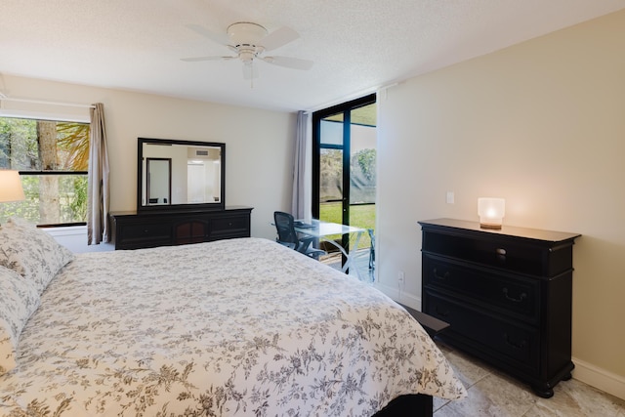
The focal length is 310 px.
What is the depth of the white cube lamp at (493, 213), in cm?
241.2
